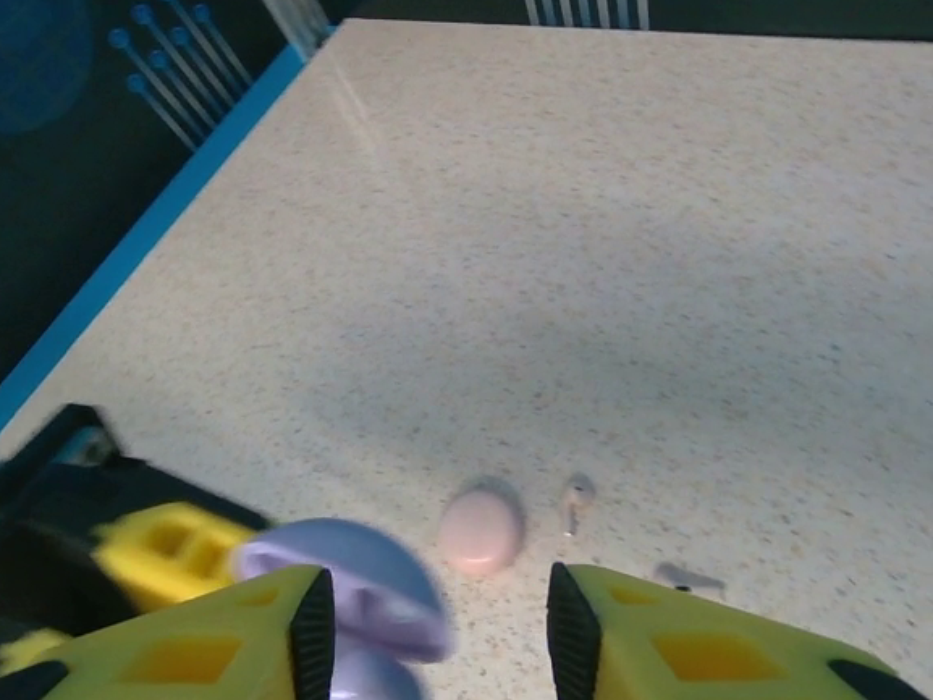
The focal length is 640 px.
To line up with the closed pink case near [481, 529], the gripper must shift right.
Along the tool axis, the closed pink case near [481, 529] sits beyond the tool tip by 0.211 m.
